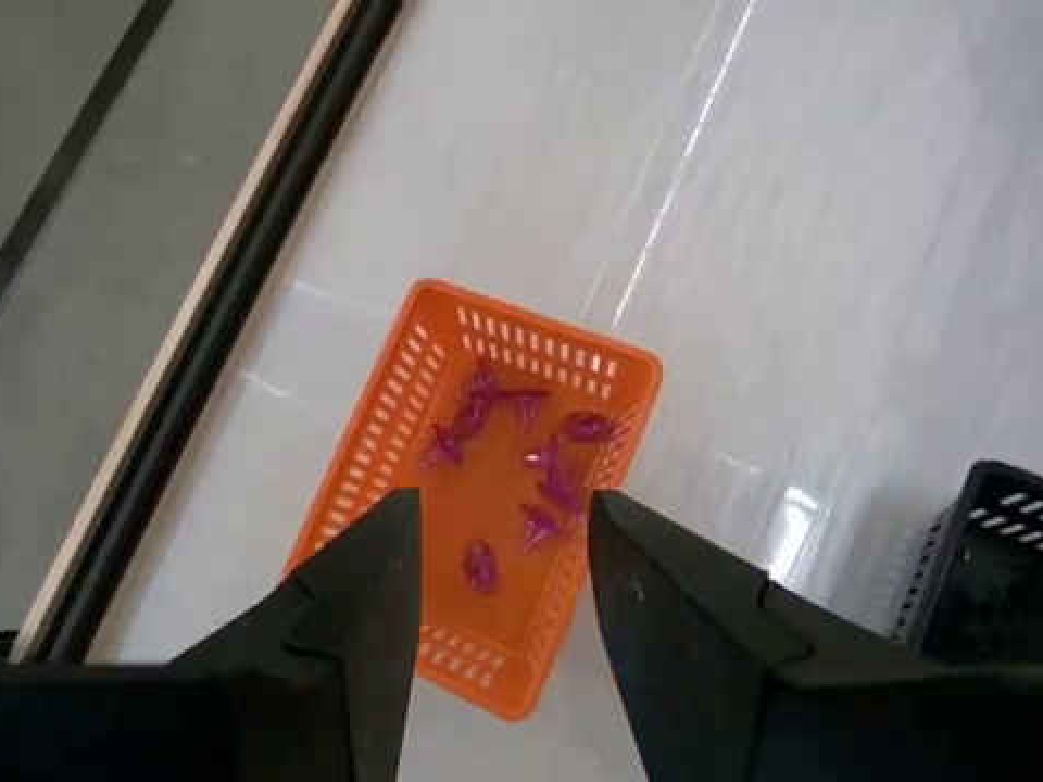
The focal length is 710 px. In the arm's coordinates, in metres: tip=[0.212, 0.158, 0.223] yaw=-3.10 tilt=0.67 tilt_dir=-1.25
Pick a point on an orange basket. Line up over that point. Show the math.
Orange basket: at (492, 633)
Spot straight below the gripper: (575, 580)
Error right in the image ≈ -0.039 m
Error up in the image ≈ -0.023 m
Image right, in the arm's axes = (cos(yaw), sin(yaw)) = (cos(-3.10), sin(-3.10)) = (-0.999, -0.042)
Image up, in the arm's axes = (-sin(yaw), cos(yaw)) = (0.042, -0.999)
Move = error right × image right + error up × image up = -0.039 × (-0.999, -0.042) + (-0.023) × (0.042, -0.999) = (0.038, 0.025) m
Goal = tip + move = (0.212, 0.158) + (0.038, 0.025) = (0.250, 0.183) m
Length of the move = √(0.038² + 0.025²) = 0.045 m
Lined up to begin with (within 0.02 m)? 0.045 ≥ 0.02, so no
